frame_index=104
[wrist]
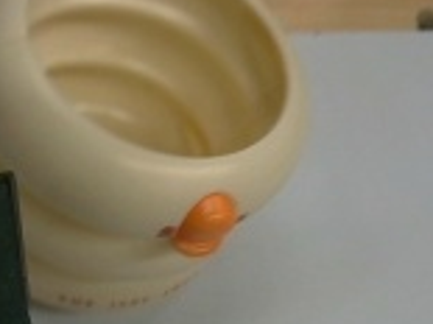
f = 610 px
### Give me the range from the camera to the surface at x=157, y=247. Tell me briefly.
Roughly 6.6 inches from the viewpoint.

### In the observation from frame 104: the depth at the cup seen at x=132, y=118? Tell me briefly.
I'd say 8.7 inches.

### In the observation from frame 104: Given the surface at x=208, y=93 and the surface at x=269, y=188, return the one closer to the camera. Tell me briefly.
Should be the surface at x=269, y=188.

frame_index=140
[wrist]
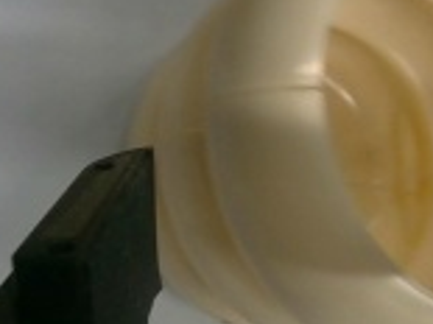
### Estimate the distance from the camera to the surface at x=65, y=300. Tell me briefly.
About 2.8 inches from the camera.

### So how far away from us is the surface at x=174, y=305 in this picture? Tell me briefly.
Maybe 7.5 inches.

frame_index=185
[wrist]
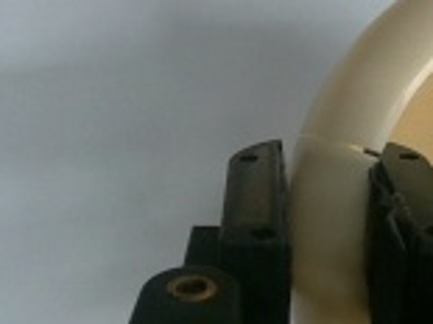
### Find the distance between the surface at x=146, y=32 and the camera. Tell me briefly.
It's roughly 8.7 inches from the lens.

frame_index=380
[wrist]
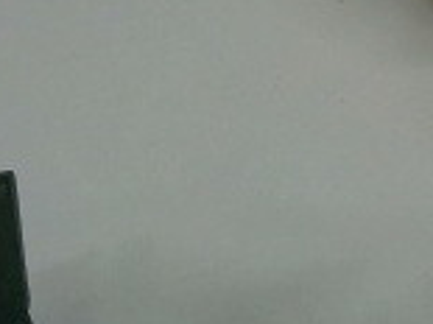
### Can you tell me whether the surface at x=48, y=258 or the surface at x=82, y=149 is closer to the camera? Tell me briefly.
Going with the surface at x=48, y=258.

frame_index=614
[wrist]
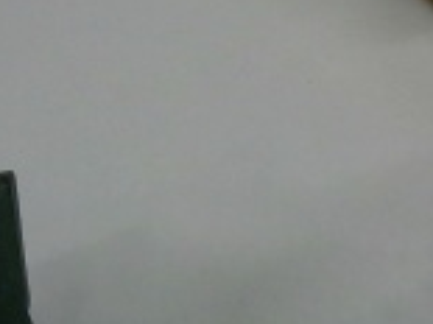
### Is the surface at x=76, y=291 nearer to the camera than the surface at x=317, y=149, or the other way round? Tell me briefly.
It looks like the surface at x=76, y=291 is nearer.

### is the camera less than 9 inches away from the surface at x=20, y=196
Yes.

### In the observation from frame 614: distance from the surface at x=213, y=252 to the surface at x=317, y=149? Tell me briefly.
That's roughly 2.0 inches.

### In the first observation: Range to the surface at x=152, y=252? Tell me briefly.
It's 6.8 inches away.

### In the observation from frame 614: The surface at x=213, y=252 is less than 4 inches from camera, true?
No.

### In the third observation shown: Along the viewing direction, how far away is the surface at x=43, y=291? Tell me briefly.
The surface at x=43, y=291 sits about 7.9 inches away.

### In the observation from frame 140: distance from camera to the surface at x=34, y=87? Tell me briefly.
It's 7.3 inches away.

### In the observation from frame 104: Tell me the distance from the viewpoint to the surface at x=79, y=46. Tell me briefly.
I'd say 8.0 inches.

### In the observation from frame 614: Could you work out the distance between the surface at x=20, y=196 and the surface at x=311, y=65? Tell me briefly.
It comes to 4.1 inches.

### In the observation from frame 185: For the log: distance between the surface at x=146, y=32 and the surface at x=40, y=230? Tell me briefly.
Just about 3.1 inches.

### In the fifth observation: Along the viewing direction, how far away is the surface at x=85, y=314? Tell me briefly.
Estimated at 5.7 inches.

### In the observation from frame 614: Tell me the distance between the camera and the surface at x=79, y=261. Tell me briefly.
6.1 inches from the camera.

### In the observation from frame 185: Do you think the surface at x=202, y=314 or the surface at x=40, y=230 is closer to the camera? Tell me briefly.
It looks like the surface at x=202, y=314 is nearer.

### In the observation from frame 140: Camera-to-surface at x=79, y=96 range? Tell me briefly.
7.5 inches or so.

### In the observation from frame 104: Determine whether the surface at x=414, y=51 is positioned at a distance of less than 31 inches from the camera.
Yes.

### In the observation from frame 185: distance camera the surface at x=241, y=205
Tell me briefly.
3.5 inches.

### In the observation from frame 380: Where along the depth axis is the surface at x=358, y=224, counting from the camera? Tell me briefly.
Close to 6.8 inches.

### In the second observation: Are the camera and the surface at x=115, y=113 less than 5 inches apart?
No.

